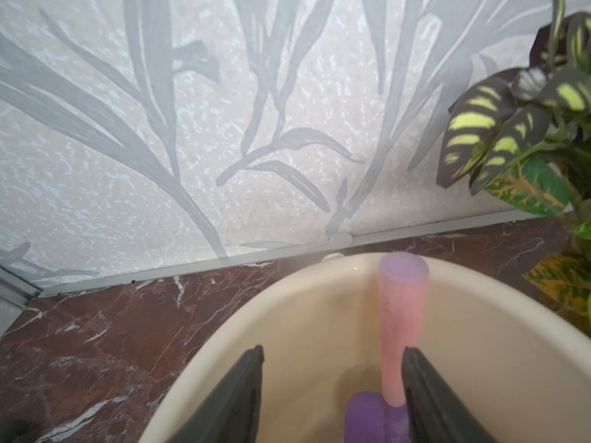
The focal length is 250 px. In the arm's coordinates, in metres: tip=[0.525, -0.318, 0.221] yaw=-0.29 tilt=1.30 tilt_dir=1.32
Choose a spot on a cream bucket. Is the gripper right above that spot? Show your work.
Cream bucket: pixel (283, 307)
Where the gripper would land: below the picture
Gap right in the picture ~ -0.033 m
Gap up in the picture ~ 0.039 m
Picture right, in the arm's axes = (cos(yaw), sin(yaw)) = (cos(-0.29), sin(-0.29)) = (0.958, -0.286)
Picture up, in the arm's axes = (-sin(yaw), cos(yaw)) = (0.286, 0.958)
Move = gap right * picture right + gap up * picture up = -0.033 * (0.958, -0.286) + 0.039 * (0.286, 0.958) = (-0.020, 0.047) m
Target = tip + move = (0.525, -0.318) + (-0.020, 0.047) = (0.505, -0.271) m
Distance to move = sqrt((-0.020)**2 + 0.047**2) = 0.051 m
Lined up (within 0.02 m)? 0.051 >= 0.02, so no
